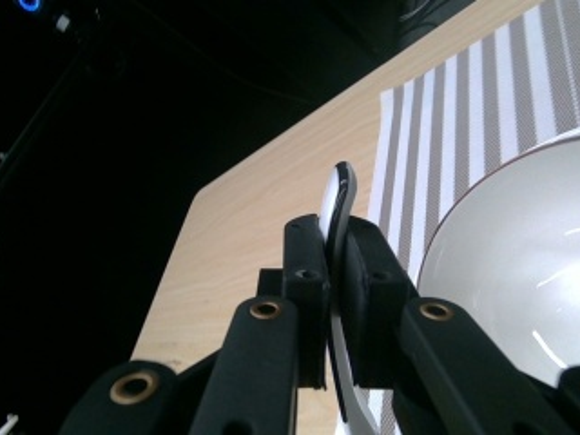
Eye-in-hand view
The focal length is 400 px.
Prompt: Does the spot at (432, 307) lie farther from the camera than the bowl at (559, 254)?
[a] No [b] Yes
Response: [a] No

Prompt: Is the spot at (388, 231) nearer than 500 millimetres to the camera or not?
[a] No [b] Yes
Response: [b] Yes

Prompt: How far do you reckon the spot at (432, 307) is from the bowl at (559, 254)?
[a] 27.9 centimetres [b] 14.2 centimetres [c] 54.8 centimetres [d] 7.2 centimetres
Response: [b] 14.2 centimetres

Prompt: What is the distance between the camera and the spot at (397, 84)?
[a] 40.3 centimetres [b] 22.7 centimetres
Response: [a] 40.3 centimetres

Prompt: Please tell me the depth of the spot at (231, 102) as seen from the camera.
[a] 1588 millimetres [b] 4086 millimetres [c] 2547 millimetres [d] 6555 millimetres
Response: [a] 1588 millimetres

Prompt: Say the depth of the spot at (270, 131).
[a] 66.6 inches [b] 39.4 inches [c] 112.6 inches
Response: [a] 66.6 inches

